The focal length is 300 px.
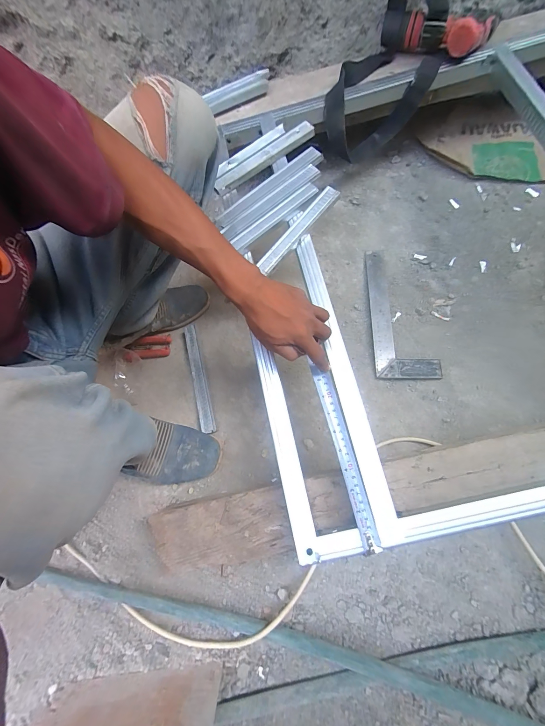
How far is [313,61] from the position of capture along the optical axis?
0.678 meters

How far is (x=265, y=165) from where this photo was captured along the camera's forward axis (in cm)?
54.7

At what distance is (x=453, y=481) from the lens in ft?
1.312

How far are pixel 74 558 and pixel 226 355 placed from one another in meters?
0.427

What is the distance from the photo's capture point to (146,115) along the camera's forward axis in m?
0.340

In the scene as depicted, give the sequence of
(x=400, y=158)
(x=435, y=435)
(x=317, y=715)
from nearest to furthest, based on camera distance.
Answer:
(x=317, y=715)
(x=435, y=435)
(x=400, y=158)

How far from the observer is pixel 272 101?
2.040 feet

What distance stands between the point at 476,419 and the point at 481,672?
35.2 centimetres

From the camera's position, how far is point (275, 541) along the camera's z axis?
16.44 inches

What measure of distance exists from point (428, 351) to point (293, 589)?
48.7 centimetres

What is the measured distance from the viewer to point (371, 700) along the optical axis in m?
0.394

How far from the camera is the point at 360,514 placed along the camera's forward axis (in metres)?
0.375

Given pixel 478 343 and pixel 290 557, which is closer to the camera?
pixel 290 557

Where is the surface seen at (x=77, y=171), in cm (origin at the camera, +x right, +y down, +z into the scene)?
(-16.5, -16.2, 25.1)

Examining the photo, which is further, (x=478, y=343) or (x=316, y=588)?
(x=478, y=343)

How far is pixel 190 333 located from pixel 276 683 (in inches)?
22.05

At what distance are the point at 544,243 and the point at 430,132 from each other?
40.0 centimetres

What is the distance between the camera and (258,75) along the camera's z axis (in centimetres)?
64.5

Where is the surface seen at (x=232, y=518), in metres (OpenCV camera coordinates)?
(-0.057, 0.224, 0.434)

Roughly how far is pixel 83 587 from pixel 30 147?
0.579 metres

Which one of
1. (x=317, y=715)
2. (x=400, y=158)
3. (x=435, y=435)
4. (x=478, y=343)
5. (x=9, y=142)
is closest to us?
(x=9, y=142)

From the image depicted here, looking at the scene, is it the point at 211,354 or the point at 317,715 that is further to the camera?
the point at 211,354

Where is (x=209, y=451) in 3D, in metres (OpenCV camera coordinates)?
(-0.103, 0.146, 0.498)
